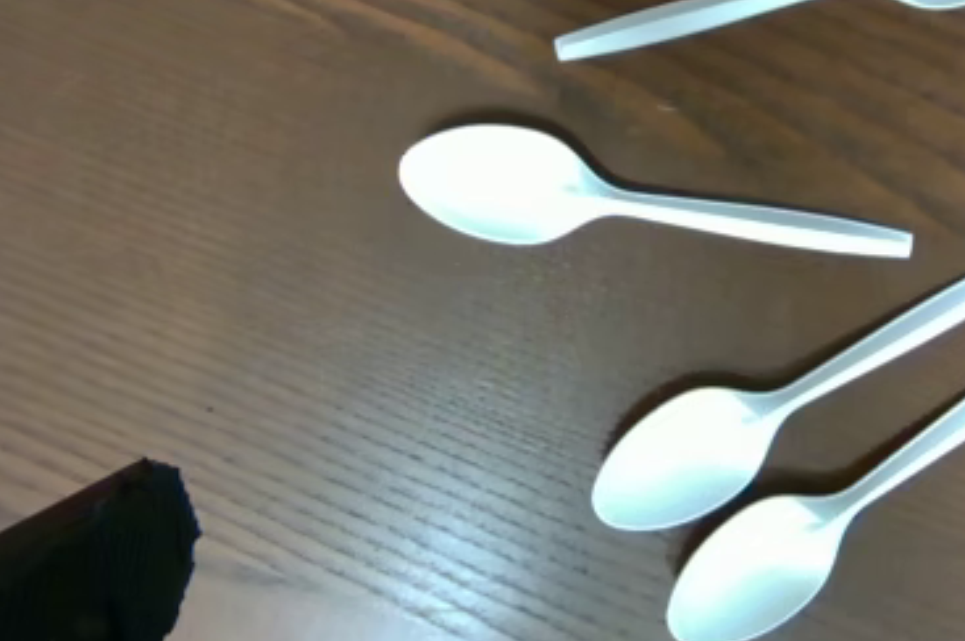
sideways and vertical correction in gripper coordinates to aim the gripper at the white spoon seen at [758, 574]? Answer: Right by 5.9 cm and down by 15.6 cm.
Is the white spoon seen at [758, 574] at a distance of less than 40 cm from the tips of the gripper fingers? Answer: Yes.
